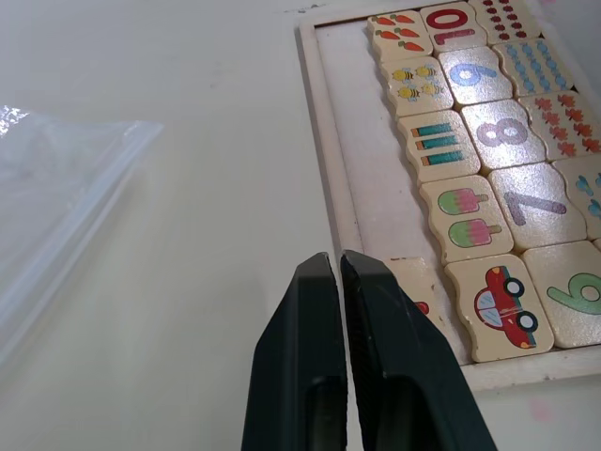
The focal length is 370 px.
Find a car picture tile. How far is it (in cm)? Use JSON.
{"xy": [500, 307], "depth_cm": 13.0}
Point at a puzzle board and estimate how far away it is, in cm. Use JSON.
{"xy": [377, 207], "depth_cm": 15.4}
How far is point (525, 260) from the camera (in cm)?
13.7
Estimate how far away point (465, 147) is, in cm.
16.0
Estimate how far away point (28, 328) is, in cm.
14.6
